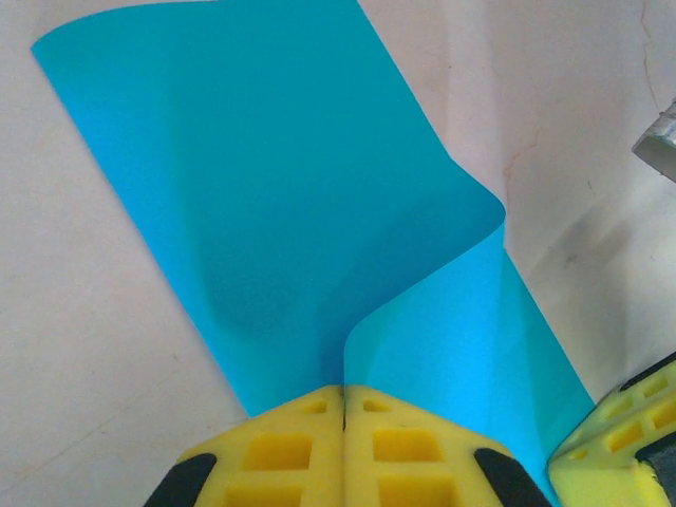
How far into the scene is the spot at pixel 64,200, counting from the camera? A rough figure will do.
Depth: 10 centimetres.
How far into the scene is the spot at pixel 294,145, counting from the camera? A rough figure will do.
Depth: 12 centimetres.
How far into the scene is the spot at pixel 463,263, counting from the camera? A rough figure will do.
Depth: 14 centimetres.
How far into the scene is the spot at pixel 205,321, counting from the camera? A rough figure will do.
Depth: 10 centimetres.
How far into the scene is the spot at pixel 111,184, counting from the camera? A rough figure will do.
Depth: 10 centimetres.
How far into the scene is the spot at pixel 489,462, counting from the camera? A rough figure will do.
Depth: 6 centimetres.
